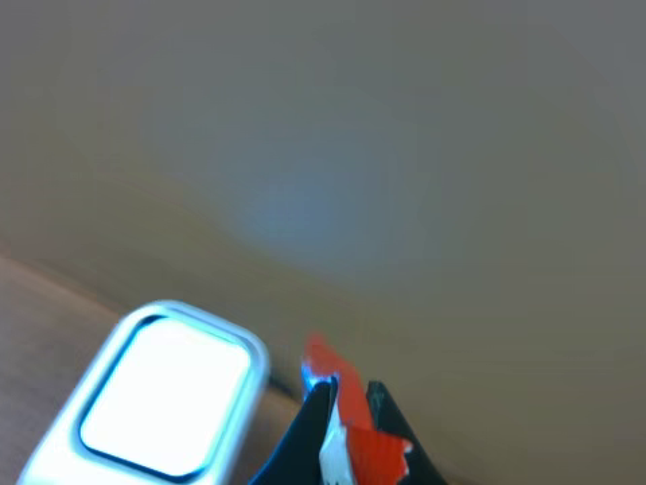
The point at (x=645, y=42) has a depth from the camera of 189 millimeters.
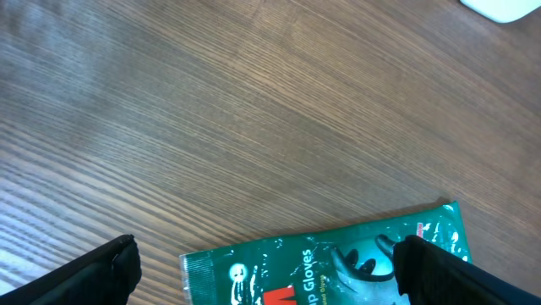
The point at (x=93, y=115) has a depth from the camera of 229 millimeters.
